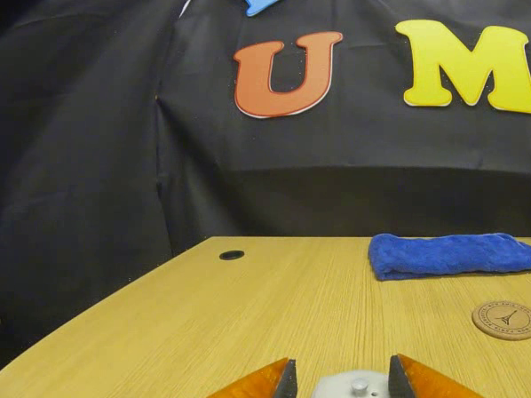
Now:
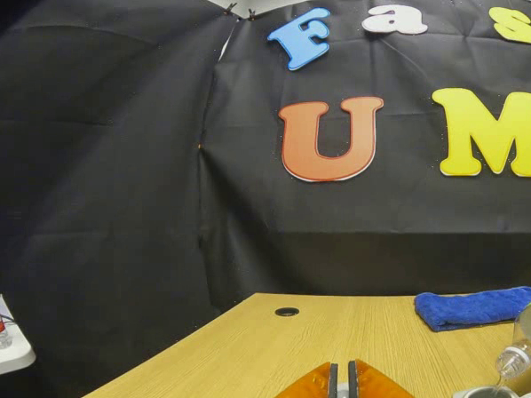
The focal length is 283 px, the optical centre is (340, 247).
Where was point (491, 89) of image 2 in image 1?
[465, 22]
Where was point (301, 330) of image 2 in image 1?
[237, 275]
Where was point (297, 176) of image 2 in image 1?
[249, 113]
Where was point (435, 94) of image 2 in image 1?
[399, 25]
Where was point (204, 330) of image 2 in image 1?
[146, 278]
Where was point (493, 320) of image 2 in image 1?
[452, 270]
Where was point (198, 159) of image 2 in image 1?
[155, 109]
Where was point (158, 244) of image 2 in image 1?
[117, 197]
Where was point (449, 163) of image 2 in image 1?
[414, 92]
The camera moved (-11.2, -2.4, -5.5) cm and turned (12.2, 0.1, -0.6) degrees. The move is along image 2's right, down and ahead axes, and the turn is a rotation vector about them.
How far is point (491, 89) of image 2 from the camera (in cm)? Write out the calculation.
Match in image 1: (465, 22)
Lens distortion: too large to triangulate
Depth by eye ≈ 60.5 cm
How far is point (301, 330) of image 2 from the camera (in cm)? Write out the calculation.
Match in image 1: (237, 275)
Lens distortion: too large to triangulate
Depth by eye ≈ 50.1 cm
